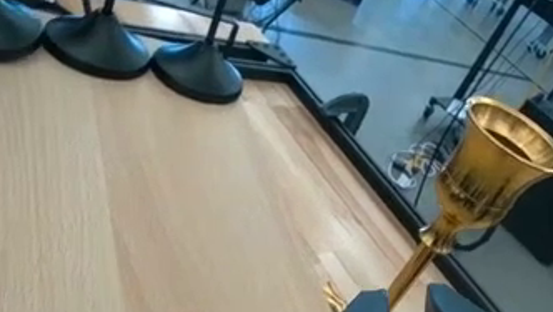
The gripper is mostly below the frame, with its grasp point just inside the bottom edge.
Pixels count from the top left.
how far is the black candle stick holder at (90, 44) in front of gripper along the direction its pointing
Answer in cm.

That'd be 28.1 centimeters.

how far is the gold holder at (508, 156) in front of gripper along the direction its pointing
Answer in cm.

That'd be 4.9 centimeters.

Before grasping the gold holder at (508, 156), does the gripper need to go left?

No.

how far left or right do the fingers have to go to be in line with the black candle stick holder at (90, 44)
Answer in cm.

Around 19.1 centimeters left.

